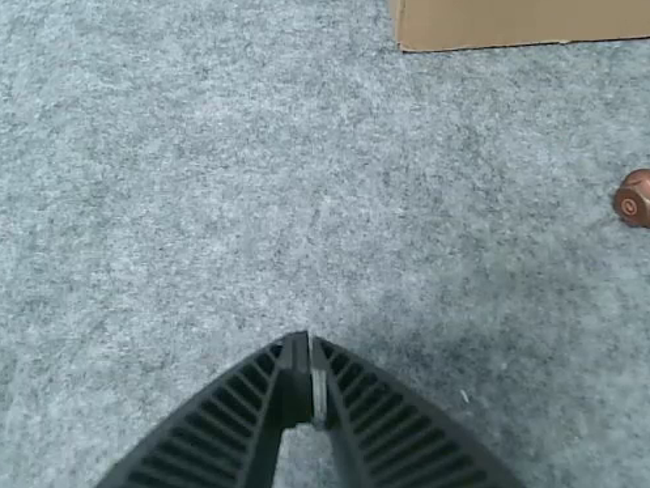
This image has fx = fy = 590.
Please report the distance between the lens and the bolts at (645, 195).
approximately 18.5 cm
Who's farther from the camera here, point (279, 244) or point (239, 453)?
point (279, 244)
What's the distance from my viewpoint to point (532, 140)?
approximately 21.5 cm
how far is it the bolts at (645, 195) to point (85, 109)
approximately 19.7 cm
